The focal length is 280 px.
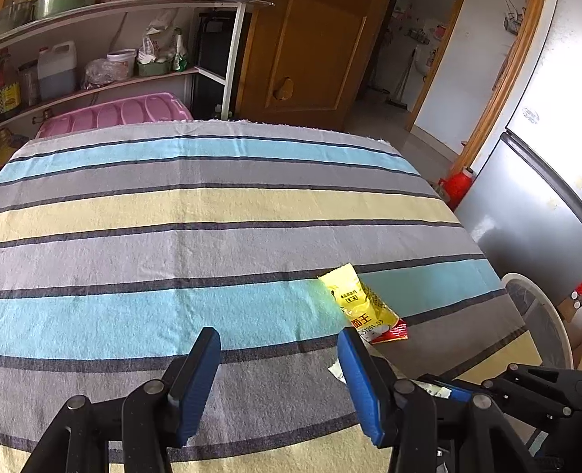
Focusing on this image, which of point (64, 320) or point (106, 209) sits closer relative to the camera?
point (64, 320)

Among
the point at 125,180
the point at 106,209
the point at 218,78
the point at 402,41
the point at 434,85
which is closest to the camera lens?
the point at 106,209

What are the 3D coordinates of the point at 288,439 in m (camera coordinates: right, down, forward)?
(0.000, 0.104, 0.114)

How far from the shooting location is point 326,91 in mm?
1354

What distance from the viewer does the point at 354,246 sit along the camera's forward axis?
229mm

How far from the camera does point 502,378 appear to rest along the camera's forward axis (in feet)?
0.39

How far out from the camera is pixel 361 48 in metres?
1.25

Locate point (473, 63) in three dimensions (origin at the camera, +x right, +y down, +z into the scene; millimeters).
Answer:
(1545, -1505, 1611)

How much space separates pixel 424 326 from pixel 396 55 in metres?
3.65

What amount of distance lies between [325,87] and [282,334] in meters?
1.47

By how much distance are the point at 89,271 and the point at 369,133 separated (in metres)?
2.11

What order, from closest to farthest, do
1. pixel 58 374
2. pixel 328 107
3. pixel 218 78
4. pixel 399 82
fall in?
1. pixel 58 374
2. pixel 218 78
3. pixel 328 107
4. pixel 399 82

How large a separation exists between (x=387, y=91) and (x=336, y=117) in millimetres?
2048

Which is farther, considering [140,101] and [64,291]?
[140,101]

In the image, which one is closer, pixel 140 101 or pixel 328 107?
pixel 140 101

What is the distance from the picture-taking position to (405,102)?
3.14 metres

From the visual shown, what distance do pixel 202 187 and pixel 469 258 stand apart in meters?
0.29

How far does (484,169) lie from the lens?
658 mm

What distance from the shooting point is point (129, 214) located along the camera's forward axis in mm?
196

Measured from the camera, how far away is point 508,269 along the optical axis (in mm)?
656

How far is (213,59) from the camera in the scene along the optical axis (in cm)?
96.3

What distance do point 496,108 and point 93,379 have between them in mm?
1466

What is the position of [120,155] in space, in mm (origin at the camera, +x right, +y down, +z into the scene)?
(-182, -92, 249)
